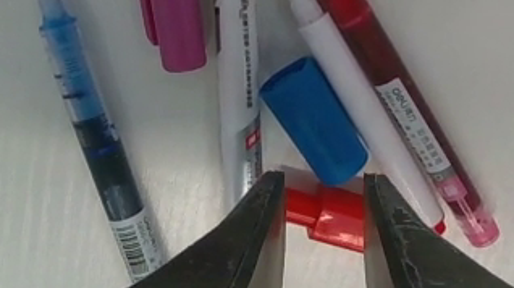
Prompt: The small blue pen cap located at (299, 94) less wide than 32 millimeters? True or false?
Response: true

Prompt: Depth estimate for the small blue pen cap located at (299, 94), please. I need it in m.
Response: roughly 0.157 meters

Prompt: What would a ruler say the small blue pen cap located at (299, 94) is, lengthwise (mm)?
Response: roughly 33 millimeters

